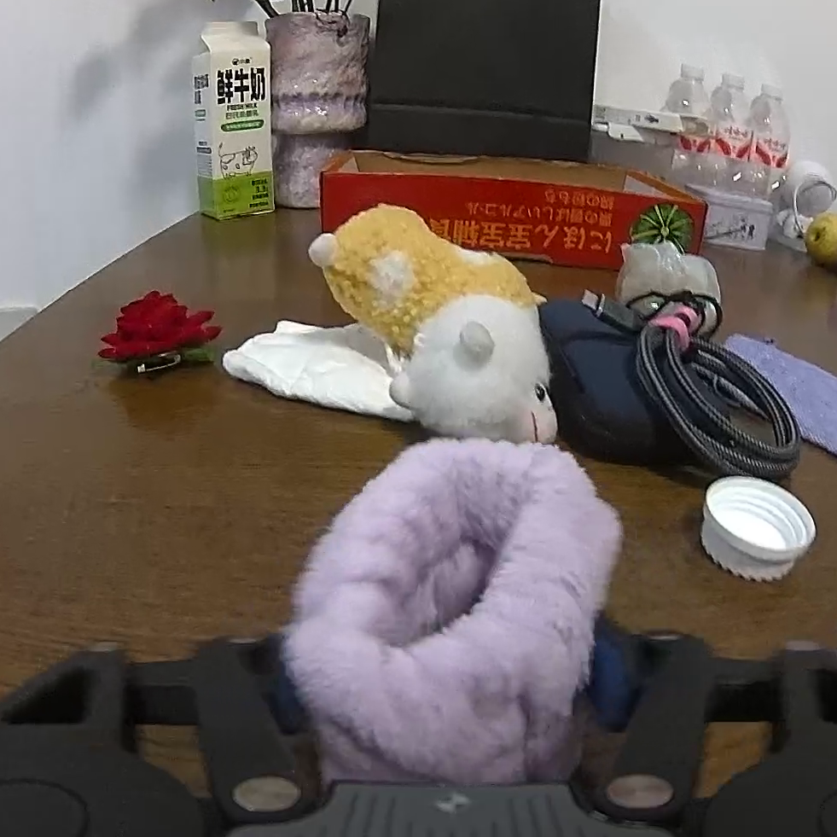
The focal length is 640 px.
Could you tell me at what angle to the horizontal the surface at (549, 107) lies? 90°
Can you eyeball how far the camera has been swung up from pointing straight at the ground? 61°
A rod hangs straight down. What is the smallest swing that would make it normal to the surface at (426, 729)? 46°
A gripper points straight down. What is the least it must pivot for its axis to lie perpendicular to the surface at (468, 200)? 88°
